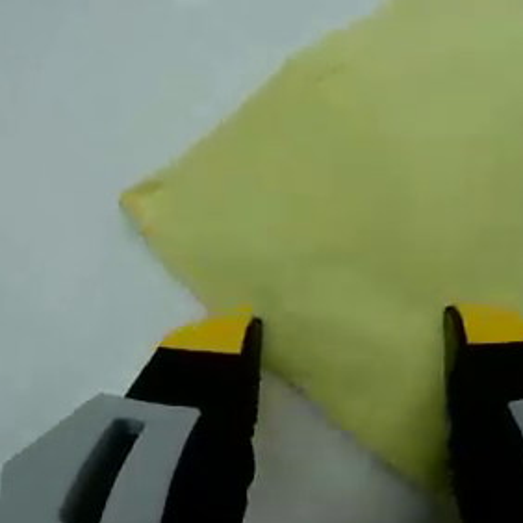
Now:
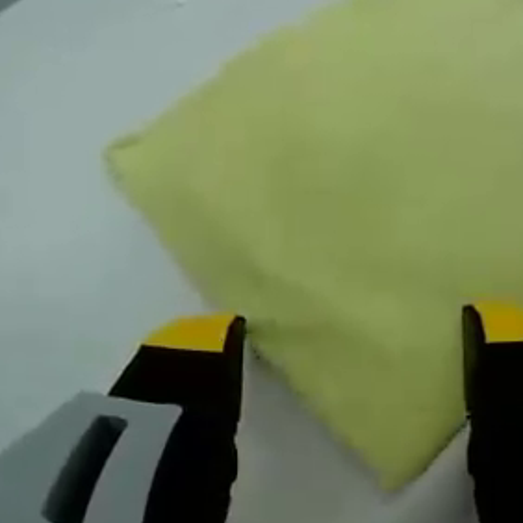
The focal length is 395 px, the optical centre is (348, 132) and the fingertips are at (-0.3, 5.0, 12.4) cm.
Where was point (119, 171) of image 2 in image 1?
[140, 220]
